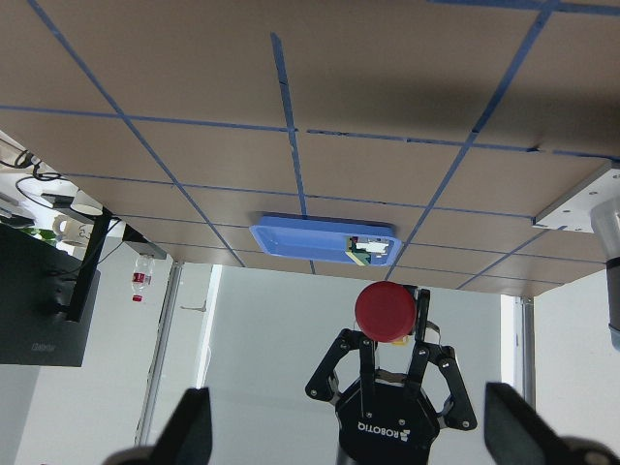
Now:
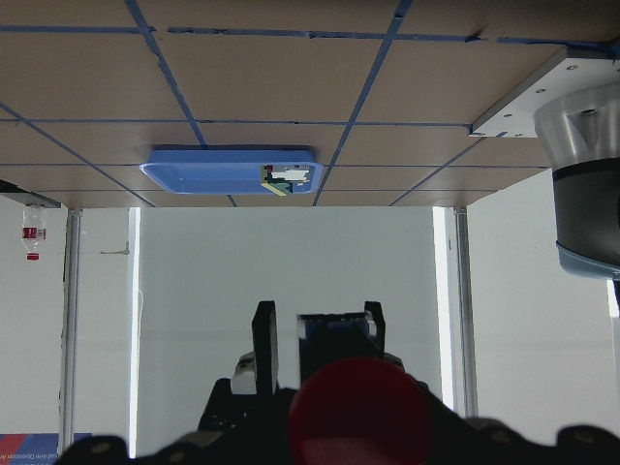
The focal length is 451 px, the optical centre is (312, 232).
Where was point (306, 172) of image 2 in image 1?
[386, 246]
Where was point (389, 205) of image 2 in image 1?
[458, 288]
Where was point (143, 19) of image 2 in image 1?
[292, 123]
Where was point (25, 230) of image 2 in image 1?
[135, 275]
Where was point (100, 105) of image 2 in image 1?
[238, 177]
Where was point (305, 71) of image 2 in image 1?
[399, 164]
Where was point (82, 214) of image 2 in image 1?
[184, 266]
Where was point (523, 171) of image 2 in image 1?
[588, 266]
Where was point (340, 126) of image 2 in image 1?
[420, 209]
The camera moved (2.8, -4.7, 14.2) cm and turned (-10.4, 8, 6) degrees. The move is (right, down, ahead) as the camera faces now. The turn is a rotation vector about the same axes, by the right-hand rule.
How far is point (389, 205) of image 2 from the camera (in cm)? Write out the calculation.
In image 1: (458, 288)
Lens distortion: small
Corrected for the turn = (458, 288) rotated by (10.4, -8, -6) degrees = (391, 194)
Disparity in y = 194 - 205 = -11 px
Pixels from centre = 194 - 232 = -38 px
Depth = (focal length · move down - pixels from centre · move ahead) / disparity = (451 · (-4.7) - (-38) · 14.2) / (-11) = (-2119.7 - (-539.6)) / (-11) = -1580.1 / (-11) = 143.6 cm
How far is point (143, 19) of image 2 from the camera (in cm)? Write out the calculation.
In image 1: (292, 123)
Lens distortion: small
Corrected for the turn = (292, 123) rotated by (10.4, -8, -6) degrees = (208, 35)
Disparity in x = 208 - 143 = 65 px
Pixels from centre = 208 - 312 = -104 px
Depth = (focal length · move right - pixels from centre · move ahead) / disparity = (451 · 2.8 - (-104) · 14.2) / 65 = (1262.8 - (-1476.8)) / 65 = 2739.6 / 65 = 42.1 cm
